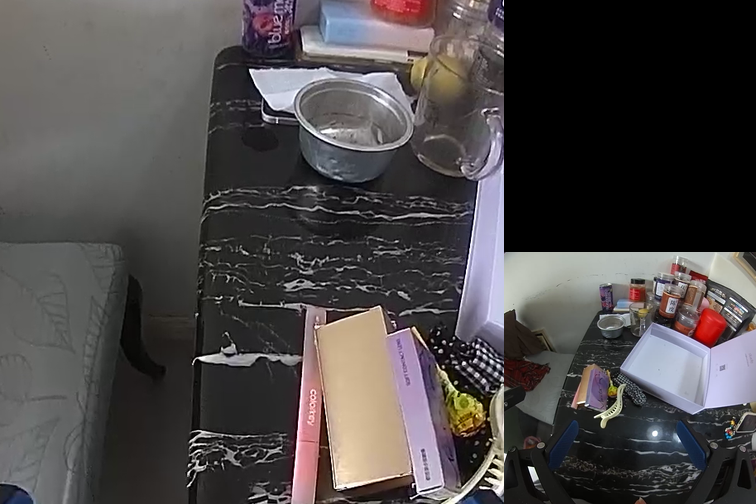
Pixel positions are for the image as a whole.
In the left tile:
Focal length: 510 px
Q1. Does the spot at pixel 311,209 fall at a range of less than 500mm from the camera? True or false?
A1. True

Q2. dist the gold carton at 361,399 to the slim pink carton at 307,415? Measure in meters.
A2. Best guess: 0.040m.

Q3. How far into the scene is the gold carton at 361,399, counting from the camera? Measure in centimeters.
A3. I'd say 26.4cm.

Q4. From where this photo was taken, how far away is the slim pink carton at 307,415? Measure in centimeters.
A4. 28.9cm.

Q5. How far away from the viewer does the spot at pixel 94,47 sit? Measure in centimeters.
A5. Approximately 56.6cm.

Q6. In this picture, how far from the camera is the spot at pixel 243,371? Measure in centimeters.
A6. About 31.8cm.

